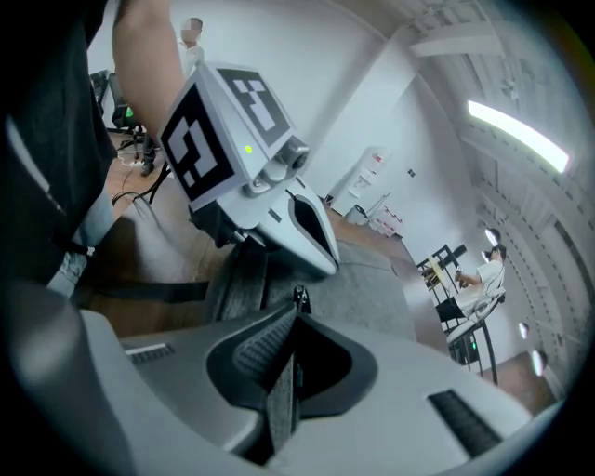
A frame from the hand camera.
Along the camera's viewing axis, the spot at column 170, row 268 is 0.18m out.
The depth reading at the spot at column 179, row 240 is 0.22m.
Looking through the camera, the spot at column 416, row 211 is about 2.83m away.
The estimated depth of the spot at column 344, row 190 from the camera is 2.22m.
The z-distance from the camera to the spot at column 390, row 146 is 1.87m.
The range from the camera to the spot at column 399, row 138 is 1.75m.
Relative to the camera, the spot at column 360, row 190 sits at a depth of 2.16m.
